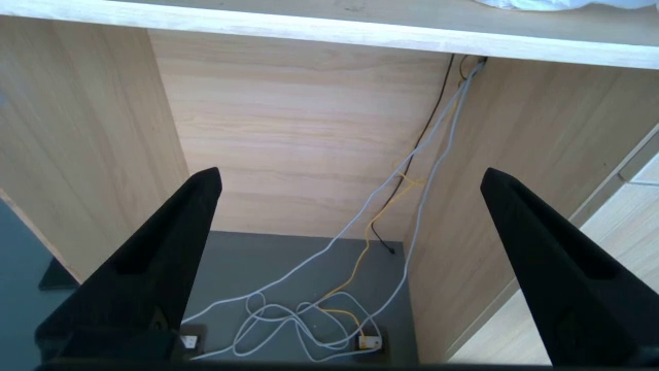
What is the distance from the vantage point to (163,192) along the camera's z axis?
893 mm

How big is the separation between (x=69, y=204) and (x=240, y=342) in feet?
2.13

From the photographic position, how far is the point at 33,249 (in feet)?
3.65

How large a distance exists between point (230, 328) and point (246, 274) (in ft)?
0.58

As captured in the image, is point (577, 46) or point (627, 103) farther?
point (627, 103)

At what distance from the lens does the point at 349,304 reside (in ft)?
3.67

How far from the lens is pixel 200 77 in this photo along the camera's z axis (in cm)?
83.4

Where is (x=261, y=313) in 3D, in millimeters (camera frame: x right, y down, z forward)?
(-223, 375, 1081)

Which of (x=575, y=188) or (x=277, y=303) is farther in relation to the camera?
(x=277, y=303)

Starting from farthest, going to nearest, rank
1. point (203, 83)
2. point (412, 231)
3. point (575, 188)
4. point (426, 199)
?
point (412, 231) > point (426, 199) > point (203, 83) > point (575, 188)

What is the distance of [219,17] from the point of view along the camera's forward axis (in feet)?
0.87

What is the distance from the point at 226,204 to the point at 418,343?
0.76 meters

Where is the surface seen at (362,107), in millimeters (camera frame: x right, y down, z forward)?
(78, -219, 886)

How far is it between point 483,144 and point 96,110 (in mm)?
751

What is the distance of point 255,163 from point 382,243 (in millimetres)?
547

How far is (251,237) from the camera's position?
1.25 meters

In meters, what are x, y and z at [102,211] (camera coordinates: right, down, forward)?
(-0.435, 0.034, 0.650)

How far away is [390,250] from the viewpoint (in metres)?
1.25

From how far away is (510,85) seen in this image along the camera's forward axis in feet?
2.13

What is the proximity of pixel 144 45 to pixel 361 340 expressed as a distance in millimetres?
963

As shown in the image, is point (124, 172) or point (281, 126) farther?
point (281, 126)

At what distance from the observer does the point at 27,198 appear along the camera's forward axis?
1.604 ft

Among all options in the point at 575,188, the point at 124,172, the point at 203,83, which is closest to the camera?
the point at 575,188
